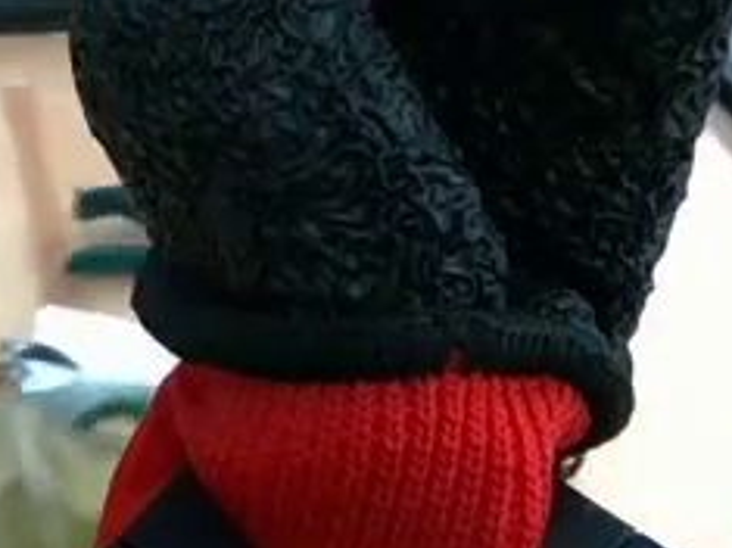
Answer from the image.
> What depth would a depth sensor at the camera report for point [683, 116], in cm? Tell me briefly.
That's 8.8 cm.
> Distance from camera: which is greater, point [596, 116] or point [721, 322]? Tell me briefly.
Point [721, 322] is further away.
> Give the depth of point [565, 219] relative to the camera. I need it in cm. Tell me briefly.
Roughly 8.8 cm.
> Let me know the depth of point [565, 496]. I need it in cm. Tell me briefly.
Its depth is about 8.4 cm.
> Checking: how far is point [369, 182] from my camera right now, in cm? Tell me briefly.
It's roughly 8.0 cm from the lens.
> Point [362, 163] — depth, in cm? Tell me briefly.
About 8.0 cm from the camera.
